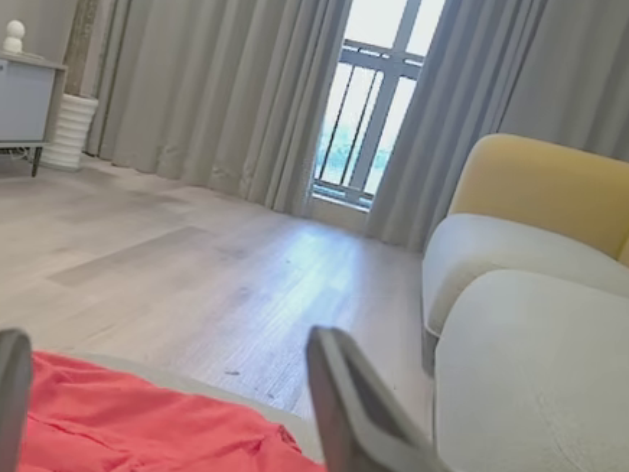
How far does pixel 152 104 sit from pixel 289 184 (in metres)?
0.884

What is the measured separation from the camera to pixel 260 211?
11.921 ft

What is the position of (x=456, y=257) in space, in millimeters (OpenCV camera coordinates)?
(379, 64, 2067)

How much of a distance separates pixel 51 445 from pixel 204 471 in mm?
80

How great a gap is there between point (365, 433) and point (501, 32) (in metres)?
3.818

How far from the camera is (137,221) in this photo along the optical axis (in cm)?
268.4

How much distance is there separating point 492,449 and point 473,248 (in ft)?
4.120

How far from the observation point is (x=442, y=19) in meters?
3.716

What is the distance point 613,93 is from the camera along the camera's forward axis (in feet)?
11.918

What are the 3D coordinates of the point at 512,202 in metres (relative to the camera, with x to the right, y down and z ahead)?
(0.733, -0.118, 2.911)

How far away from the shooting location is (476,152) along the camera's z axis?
2.995 m

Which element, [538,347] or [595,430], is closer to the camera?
[595,430]

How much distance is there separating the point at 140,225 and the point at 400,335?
107.3 centimetres

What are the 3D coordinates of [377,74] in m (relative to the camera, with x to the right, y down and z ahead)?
(0.307, -0.838, 3.914)

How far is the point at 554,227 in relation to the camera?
286.2cm

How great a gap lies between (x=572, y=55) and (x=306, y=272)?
6.000 feet

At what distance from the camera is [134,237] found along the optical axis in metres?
2.441

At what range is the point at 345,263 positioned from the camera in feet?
9.834

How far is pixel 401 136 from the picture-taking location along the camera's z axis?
3.804 m
